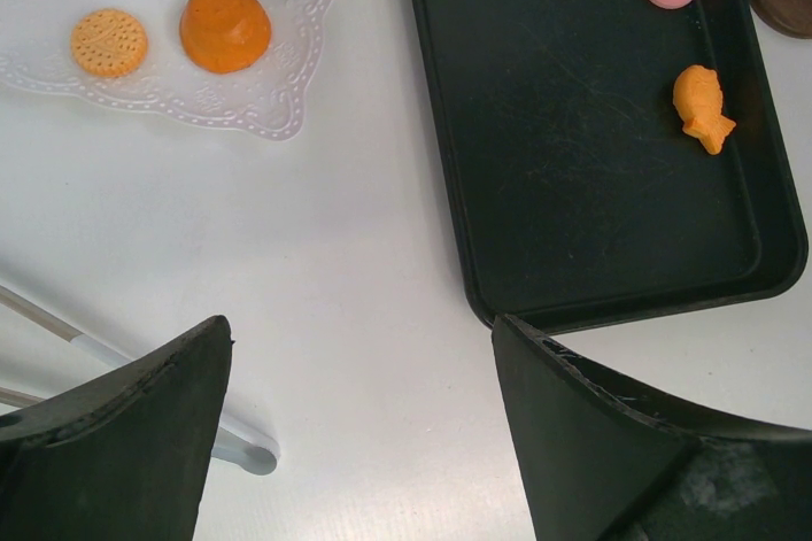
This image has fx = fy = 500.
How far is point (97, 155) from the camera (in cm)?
33.2
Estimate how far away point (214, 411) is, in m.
0.131
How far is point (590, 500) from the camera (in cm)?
8.6
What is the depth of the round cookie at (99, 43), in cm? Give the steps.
Actual span ≈ 5.0 cm
Opposite edges: (70, 43), (147, 43)
Apparent span = 147 − 70 = 77 px
Depth = focal length × actual span ÷ apparent span = 500 × 5.0 ÷ 77 = 32.5 cm
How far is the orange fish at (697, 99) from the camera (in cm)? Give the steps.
Actual span ≈ 6.4 cm
Opposite edges: (686, 69), (718, 151)
Apparent span = √((718 − 686)² + (151 − 69)²) = 88 px
Depth = focal length × actual span ÷ apparent span = 500 × 6.4 ÷ 88 = 36.4 cm
